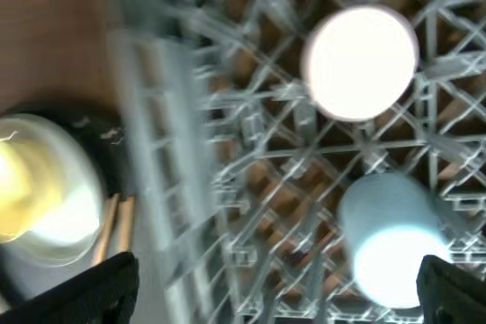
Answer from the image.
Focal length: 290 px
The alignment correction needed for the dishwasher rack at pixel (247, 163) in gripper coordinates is 0.029 meters to the left and 0.050 meters down.
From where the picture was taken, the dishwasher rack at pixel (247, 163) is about 0.288 meters away.
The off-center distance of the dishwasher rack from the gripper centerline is 0.029 meters to the left.
